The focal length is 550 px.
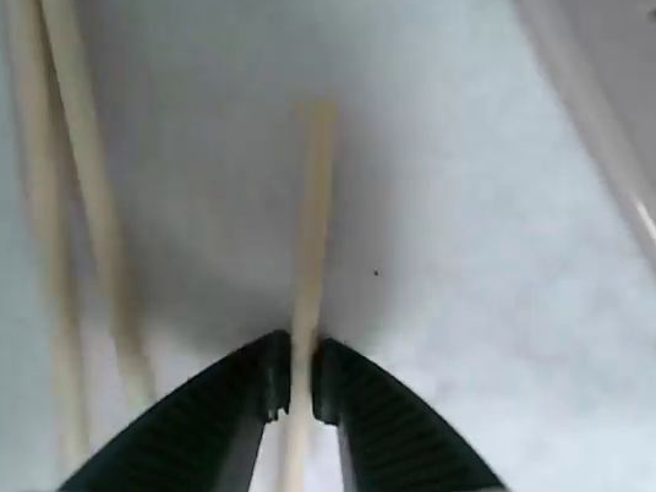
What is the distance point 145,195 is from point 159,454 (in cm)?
6.5

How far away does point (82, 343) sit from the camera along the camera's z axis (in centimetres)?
14.7

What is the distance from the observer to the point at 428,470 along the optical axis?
0.089m

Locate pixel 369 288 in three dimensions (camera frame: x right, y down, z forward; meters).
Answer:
(0.010, 0.011, 0.140)

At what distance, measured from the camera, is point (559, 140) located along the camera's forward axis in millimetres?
129

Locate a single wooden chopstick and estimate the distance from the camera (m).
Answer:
(311, 209), 0.134 m

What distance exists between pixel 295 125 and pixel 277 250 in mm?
31

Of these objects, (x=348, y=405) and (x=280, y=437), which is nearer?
(x=348, y=405)

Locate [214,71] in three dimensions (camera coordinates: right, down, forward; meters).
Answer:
(-0.025, -0.039, 0.124)

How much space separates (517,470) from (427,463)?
0.253 ft

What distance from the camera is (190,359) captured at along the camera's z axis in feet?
0.483

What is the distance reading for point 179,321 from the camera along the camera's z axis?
0.144 metres

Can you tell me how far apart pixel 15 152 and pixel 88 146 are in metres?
0.018

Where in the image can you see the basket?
(611, 125)

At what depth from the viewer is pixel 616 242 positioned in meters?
0.136

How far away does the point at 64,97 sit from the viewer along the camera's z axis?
0.409 feet

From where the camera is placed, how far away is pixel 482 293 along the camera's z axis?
13.9 centimetres
